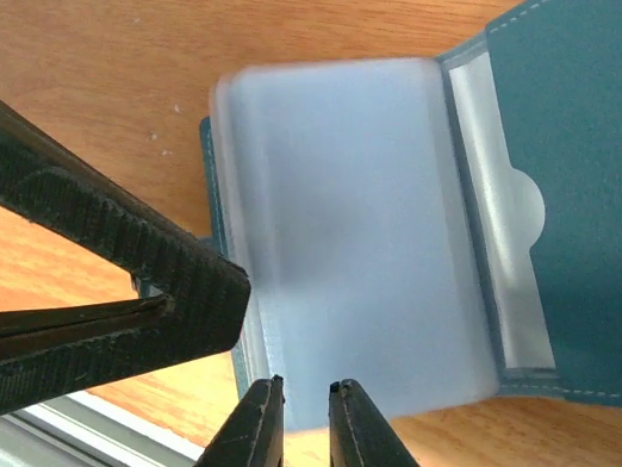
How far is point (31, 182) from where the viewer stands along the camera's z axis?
0.218 ft

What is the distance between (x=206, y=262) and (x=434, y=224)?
73mm

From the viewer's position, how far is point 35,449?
0.603ft

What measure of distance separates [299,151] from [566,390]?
0.094 metres

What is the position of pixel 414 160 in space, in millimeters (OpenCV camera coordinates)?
(29, -21, 133)

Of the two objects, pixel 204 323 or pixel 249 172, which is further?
pixel 249 172

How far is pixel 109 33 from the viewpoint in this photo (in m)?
0.182

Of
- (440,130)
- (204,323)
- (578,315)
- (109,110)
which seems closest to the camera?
(204,323)

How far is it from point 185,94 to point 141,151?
27mm

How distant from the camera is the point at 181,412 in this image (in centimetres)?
16.3

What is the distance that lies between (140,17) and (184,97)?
0.039 meters

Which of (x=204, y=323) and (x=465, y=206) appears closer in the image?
(x=204, y=323)

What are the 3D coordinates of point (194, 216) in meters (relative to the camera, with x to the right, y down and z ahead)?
(-0.042, -0.006, 0.167)

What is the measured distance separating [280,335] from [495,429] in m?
0.069

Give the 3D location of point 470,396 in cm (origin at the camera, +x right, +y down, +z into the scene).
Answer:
(4.4, 4.5, 13.0)

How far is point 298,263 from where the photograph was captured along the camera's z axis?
0.129 metres

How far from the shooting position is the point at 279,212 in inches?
5.09

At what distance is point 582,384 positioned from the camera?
11.6cm

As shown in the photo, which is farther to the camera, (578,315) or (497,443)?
(497,443)

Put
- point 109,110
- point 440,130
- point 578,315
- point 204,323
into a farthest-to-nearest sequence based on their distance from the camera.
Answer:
point 109,110 → point 440,130 → point 578,315 → point 204,323

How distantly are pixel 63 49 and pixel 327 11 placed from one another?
110mm

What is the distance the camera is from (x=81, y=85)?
0.184 m

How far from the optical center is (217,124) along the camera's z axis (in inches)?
5.44
